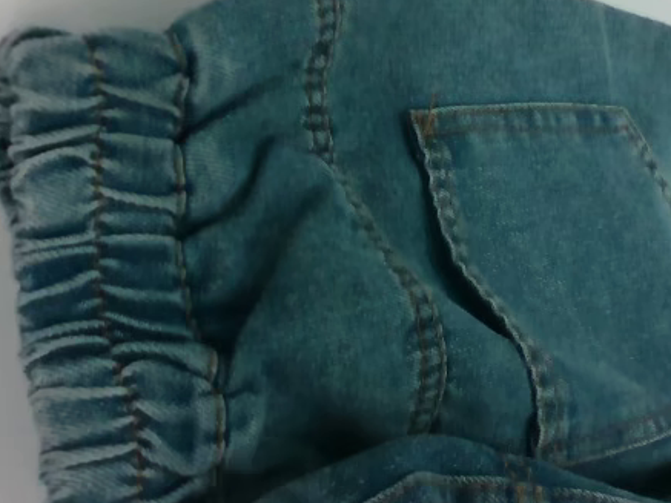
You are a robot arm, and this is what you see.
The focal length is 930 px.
### I'd like the distance from the camera to the spot at x=380, y=396. [cm]
The depth is 21.6 cm.

### Estimate the camera's range to the spot at x=358, y=89. [cm]
The camera is 25.3 cm from the spot at x=358, y=89.

### How far is it from the spot at x=515, y=450 over to the spot at x=287, y=479? [cm]
About 6.8 cm, straight-line.

### If you measured straight from the spot at x=380, y=396 to the spot at x=404, y=362 with a ruler, what would you get? [cm]
~1.1 cm

### Measure how much further back the spot at x=515, y=450 is relative to the spot at x=287, y=479. [cm]
Around 3.7 cm, I think.

### How far from the camera would you say the spot at x=502, y=362 is? [cm]
Estimated at 24.2 cm.

